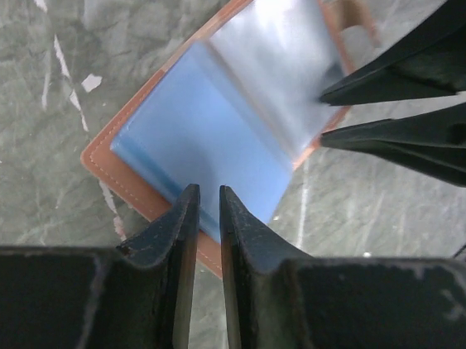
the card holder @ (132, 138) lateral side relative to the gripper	Left.
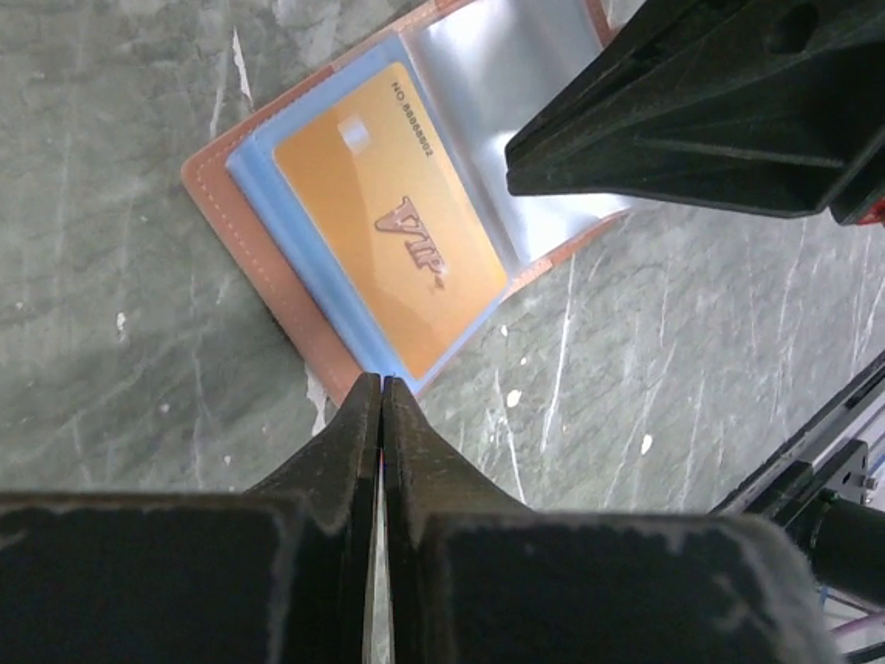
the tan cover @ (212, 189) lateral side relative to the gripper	Left.
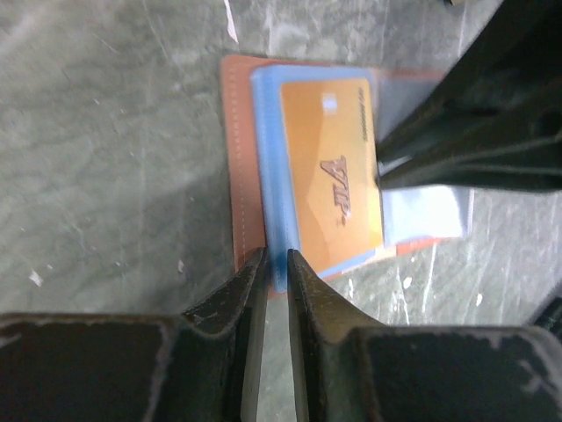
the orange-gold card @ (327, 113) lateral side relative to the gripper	Right.
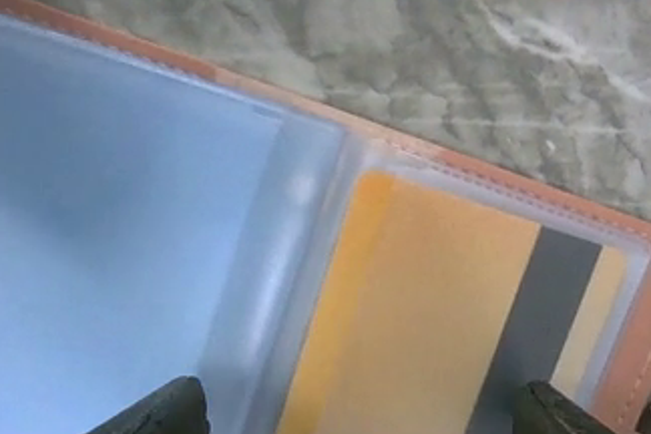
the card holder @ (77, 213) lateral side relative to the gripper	Left.
